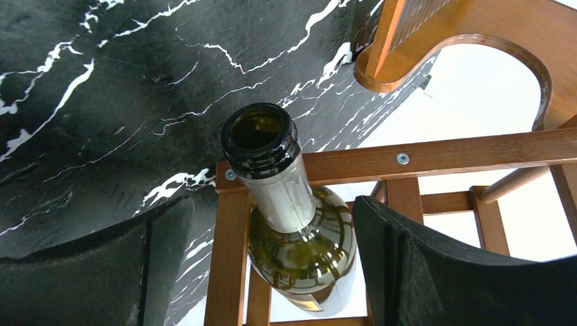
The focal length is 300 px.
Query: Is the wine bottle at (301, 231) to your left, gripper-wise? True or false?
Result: false
